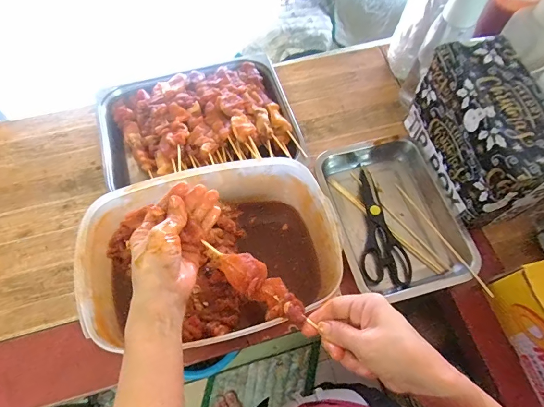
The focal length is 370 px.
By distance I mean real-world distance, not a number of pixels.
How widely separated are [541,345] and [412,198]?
10.27 inches

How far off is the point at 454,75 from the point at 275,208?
0.32 meters

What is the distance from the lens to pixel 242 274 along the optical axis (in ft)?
1.30

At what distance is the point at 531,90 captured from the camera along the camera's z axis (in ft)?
1.63

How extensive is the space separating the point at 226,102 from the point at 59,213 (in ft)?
1.06

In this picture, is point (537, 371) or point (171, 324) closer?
point (171, 324)

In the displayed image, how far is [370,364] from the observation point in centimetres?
32.4

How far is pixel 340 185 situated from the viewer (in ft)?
2.05

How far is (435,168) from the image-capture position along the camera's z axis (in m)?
0.60

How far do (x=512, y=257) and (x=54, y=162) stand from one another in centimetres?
76.3

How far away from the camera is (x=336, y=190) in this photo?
0.62 metres

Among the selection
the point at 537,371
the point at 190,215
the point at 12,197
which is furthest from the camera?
the point at 12,197

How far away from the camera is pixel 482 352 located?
52.1 centimetres

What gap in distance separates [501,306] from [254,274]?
0.37m

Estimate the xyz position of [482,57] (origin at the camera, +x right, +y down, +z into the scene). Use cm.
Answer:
(30.0, -20.9, 52.7)

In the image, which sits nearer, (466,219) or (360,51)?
(466,219)

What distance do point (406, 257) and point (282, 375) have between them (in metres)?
0.81

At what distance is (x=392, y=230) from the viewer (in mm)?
593

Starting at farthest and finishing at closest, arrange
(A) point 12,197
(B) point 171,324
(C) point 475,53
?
(A) point 12,197
(C) point 475,53
(B) point 171,324

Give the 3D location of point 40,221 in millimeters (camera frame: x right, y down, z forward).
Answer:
(-369, 29, 589)

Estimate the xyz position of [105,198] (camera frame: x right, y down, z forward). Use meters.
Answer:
(-0.210, -0.006, 0.468)

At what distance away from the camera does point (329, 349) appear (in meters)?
0.36

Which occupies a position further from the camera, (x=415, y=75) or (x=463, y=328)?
(x=415, y=75)
